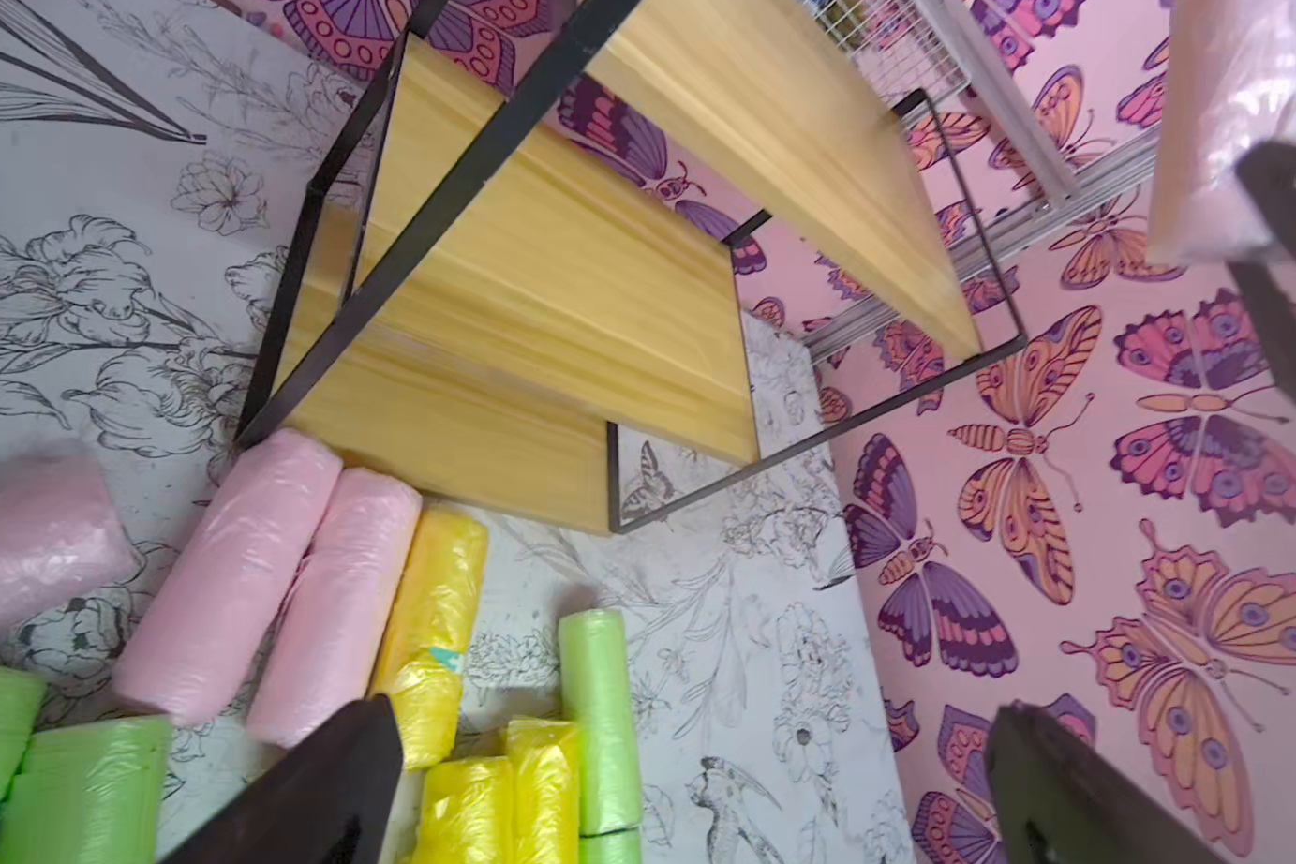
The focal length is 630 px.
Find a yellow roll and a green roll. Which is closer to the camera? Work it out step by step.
Yellow roll: at (418, 677), depth ≈ 36.7 cm
Green roll: at (592, 633), depth ≈ 47.0 cm
Comparison: 36.7 < 47.0
Closer: yellow roll
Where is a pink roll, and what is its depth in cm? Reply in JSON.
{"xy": [186, 657], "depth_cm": 30.0}
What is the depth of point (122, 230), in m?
0.388
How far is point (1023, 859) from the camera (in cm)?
9.2
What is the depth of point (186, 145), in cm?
43.6
